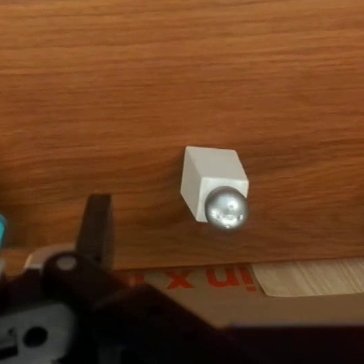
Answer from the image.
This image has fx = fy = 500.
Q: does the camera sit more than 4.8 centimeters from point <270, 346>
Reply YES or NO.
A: YES.
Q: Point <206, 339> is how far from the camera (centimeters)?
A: 8.5 centimeters.
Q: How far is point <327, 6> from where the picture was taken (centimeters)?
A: 32.1 centimeters.
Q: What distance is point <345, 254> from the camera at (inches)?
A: 15.0 inches.
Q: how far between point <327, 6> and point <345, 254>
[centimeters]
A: 17.9 centimeters.
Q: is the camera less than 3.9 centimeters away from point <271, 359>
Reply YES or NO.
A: NO.
